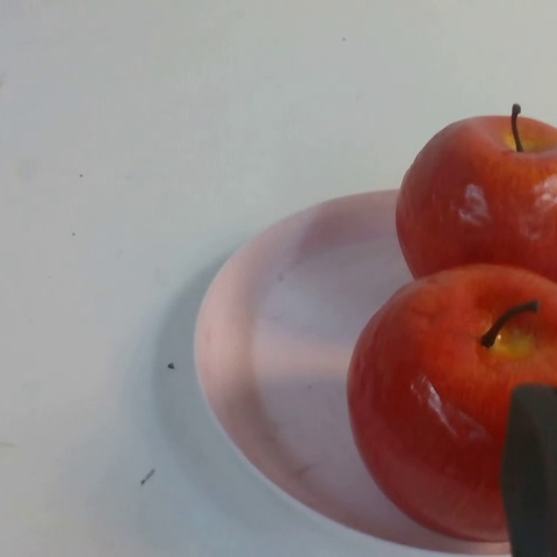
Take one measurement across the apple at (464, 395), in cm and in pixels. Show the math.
Real span: about 7.8 cm
Endpoints: (387, 494), (553, 282)
Span in pixels = sqrt((553 - 387)^2 + (494 - 282)^2) = 269 px
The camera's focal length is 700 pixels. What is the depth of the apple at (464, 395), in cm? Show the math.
Distance = focal length * real span / span in pixels = 700 * 7.8 / 269 = 20.3 cm
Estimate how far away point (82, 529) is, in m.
0.228
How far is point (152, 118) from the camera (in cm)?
41.3
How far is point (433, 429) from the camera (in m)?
0.183
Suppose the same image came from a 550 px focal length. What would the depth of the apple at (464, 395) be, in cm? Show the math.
Distance = focal length * real span / span in pixels = 550 * 7.8 / 269 = 15.9 cm
